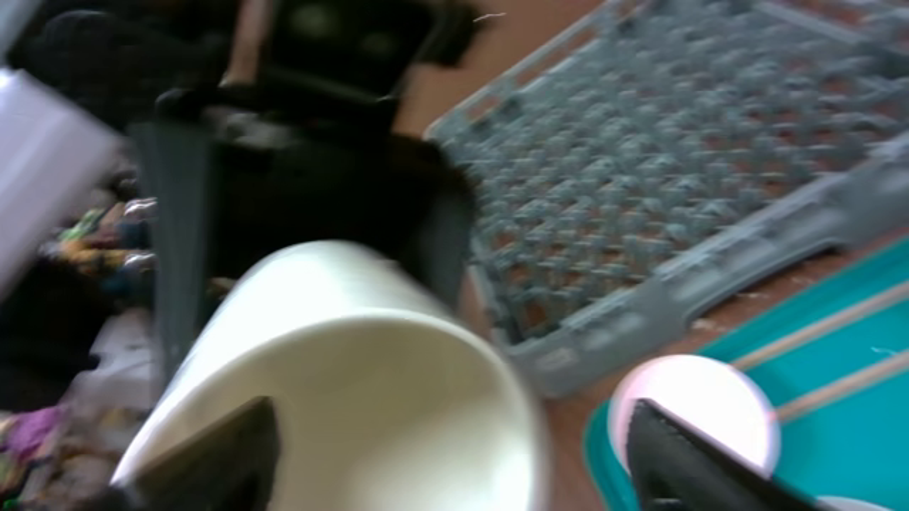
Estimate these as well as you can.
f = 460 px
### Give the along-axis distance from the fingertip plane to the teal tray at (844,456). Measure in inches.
Around 7 inches.

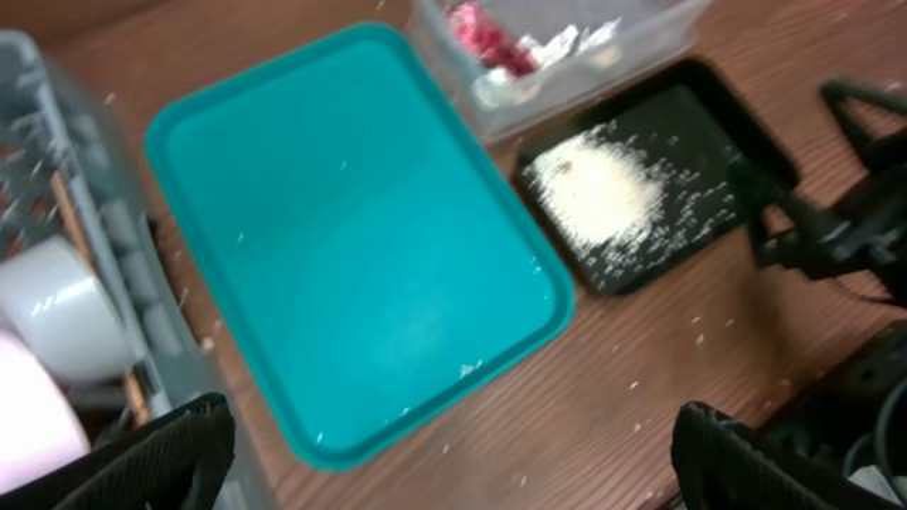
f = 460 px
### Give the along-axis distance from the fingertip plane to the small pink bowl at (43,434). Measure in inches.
Around 6 inches.

